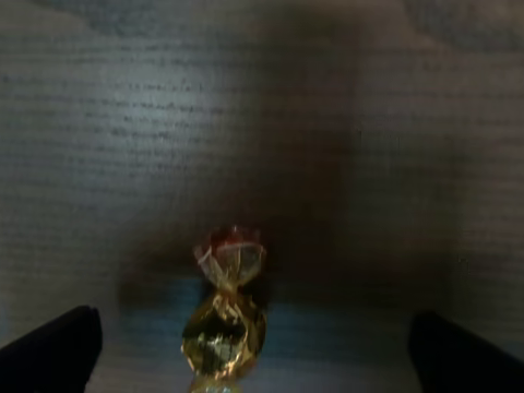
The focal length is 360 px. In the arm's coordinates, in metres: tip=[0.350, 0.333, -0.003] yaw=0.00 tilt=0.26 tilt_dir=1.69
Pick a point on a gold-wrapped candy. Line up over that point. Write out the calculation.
Gold-wrapped candy: at (225, 325)
Going straight down, the gripper lands at: (259, 309)
Error right in the image ≈ -0.008 m
Error up in the image ≈ -0.001 m
Image right, in the arm's axes = (cos(yaw), sin(yaw)) = (cos(0.00), sin(0.00)) = (1.000, 0.000)
Image up, in the arm's axes = (-sin(yaw), cos(yaw)) = (0.000, 1.000)
Move = error right * image right + error up * image up = -0.008 * (1.000, 0.000) + (-0.001) * (0.000, 1.000) = (-0.008, -0.001) m
New position = tip + move = (0.350, 0.333) + (-0.008, -0.001) = (0.342, 0.332) m
Length of the move = sqrt((-0.008)^2 + (-0.001)^2) = 0.008 m
Lined up to begin with (within 0.02 m)? 0.008 < 0.02, so yes
